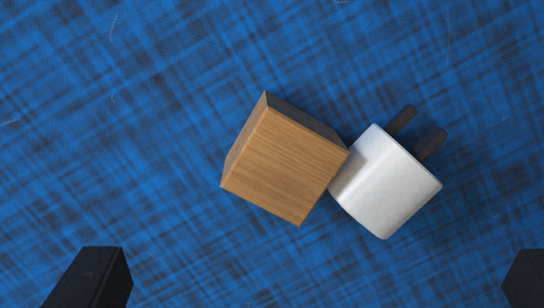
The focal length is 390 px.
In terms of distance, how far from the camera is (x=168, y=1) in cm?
18.7

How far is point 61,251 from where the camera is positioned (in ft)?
0.751

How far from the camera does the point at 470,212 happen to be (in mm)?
232

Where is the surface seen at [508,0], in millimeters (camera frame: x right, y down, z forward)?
(119, -77, 193)

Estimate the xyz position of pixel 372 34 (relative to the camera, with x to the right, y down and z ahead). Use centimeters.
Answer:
(5.1, -6.1, 19.6)

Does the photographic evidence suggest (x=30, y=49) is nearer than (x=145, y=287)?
Yes

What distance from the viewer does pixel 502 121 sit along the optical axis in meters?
0.214

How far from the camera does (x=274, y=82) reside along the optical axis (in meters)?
0.202

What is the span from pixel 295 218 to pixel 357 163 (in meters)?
0.040

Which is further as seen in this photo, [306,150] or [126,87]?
[126,87]

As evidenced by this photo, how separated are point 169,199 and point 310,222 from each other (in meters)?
0.083

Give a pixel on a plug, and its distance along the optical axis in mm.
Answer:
(387, 176), 177 mm

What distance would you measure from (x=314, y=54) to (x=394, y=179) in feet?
0.244

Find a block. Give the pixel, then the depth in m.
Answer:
[283,159], 0.170 m

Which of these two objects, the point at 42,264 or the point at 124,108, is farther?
the point at 42,264

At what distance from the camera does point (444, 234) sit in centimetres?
23.6

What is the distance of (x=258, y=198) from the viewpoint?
0.577 feet

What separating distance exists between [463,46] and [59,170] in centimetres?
22.5

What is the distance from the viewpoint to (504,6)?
7.65 inches
